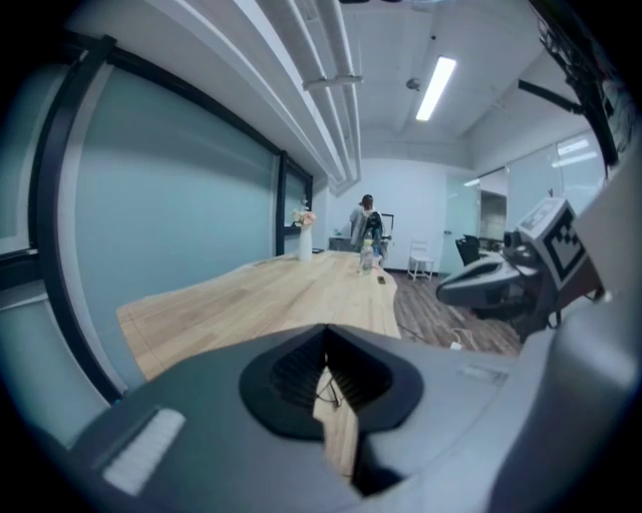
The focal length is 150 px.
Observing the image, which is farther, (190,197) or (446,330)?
(446,330)

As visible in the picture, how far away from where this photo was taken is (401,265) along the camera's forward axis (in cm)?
317.9

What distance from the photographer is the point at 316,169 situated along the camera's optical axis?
6.799 ft

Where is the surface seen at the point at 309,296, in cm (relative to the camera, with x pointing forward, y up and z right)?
(49.5, -14.4, -4.4)

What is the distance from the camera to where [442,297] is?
0.157m

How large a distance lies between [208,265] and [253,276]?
50.2 cm

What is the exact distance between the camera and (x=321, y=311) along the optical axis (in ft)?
1.339

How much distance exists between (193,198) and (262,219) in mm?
733

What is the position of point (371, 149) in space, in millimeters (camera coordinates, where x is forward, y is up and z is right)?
(3035, 2405, 1133)

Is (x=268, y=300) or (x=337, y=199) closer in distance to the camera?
(x=268, y=300)

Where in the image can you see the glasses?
(328,392)

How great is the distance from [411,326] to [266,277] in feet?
5.035

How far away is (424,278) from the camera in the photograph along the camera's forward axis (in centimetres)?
292.0

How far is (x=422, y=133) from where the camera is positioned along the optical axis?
8.666ft

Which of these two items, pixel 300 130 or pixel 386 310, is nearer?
pixel 386 310

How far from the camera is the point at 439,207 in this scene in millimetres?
2806

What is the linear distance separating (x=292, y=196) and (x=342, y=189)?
5.718 ft

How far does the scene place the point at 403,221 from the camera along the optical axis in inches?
120.43
